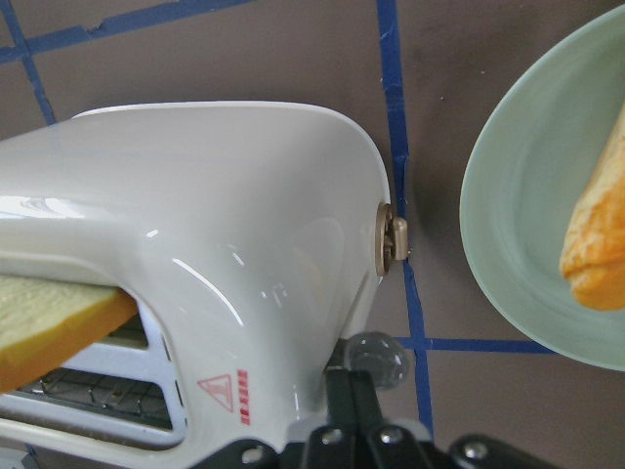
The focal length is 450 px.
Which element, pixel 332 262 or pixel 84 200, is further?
pixel 332 262

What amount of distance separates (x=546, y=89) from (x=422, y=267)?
12.5cm

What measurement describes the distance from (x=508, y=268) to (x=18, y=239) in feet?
0.78

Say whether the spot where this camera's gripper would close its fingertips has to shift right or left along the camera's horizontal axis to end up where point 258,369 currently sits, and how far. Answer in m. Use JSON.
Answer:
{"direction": "left", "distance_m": 0.029}

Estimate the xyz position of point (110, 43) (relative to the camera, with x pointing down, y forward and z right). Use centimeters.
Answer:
(-11.8, 28.2, -13.0)

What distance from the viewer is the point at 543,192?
245 millimetres

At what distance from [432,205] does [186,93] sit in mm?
167

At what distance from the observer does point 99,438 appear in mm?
194

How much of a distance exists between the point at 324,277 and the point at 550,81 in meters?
0.15

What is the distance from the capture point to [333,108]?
26.2cm

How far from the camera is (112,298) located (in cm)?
15.4

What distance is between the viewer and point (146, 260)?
0.443ft

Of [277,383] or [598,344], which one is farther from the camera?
[598,344]

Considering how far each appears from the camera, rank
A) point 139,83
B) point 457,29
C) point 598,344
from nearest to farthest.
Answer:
point 457,29, point 598,344, point 139,83

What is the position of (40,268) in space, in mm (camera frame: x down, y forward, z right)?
(12, 153, -95)

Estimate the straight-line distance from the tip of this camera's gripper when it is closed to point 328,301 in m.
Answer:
0.04

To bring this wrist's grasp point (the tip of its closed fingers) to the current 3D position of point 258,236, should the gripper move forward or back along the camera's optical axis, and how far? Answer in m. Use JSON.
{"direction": "back", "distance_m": 0.018}

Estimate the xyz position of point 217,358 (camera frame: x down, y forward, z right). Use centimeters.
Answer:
(4.0, 14.2, -3.2)

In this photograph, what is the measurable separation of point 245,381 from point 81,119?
8.04 inches

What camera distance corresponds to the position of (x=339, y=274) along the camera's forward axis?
0.17m

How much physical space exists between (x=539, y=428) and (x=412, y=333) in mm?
115

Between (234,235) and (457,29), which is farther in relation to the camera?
(457,29)

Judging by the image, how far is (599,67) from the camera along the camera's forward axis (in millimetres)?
209

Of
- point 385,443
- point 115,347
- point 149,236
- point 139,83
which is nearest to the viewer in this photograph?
point 385,443

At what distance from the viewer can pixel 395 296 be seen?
0.999 ft

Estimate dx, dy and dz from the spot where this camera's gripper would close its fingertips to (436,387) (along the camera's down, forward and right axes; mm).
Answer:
(54, 170, 75)

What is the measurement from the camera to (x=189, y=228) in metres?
0.14
